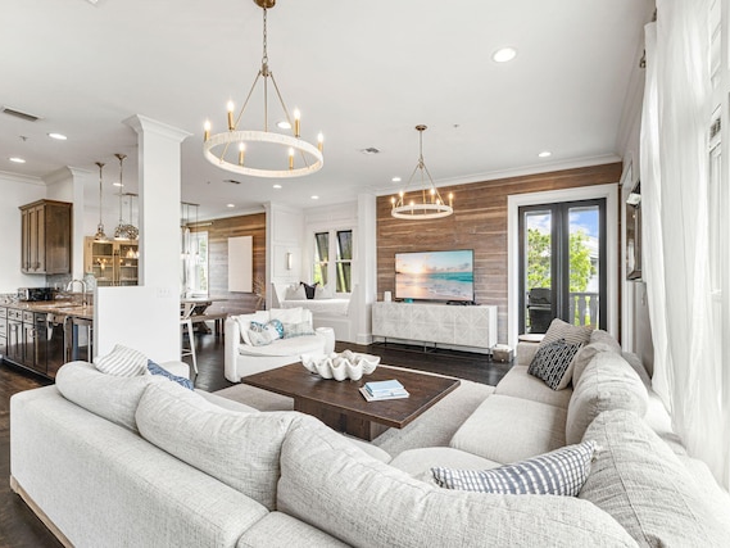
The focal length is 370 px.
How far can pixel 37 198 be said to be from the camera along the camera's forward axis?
614 cm

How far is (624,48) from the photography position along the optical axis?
2.50m

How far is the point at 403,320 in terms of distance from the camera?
612 cm

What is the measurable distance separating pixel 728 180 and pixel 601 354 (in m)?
1.19

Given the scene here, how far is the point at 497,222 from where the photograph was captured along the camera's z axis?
18.3 ft

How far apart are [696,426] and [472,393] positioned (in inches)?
98.6

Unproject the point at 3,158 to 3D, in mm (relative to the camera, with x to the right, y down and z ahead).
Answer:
(-4803, -1537, 5004)

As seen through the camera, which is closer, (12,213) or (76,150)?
(76,150)

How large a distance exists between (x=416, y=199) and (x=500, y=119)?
2.71 meters

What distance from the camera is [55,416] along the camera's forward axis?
1.66m

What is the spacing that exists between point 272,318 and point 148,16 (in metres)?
3.35

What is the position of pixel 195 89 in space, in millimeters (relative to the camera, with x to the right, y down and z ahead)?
(-1422, -1559, 3127)

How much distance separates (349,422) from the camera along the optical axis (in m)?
2.76

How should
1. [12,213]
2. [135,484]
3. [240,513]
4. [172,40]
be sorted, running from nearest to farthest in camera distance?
[240,513], [135,484], [172,40], [12,213]

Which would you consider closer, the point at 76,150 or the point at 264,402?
the point at 264,402

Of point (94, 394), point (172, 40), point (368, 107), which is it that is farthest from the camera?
point (368, 107)

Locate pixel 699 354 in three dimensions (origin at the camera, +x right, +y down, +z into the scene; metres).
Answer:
(1.33, 0.32, 1.42)

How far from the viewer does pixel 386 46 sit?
2.53 m

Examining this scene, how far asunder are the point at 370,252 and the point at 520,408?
4.75m

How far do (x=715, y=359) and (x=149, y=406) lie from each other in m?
2.17

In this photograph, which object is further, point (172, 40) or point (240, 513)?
point (172, 40)

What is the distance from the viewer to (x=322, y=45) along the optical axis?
99.2 inches

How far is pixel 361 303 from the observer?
6.65 m
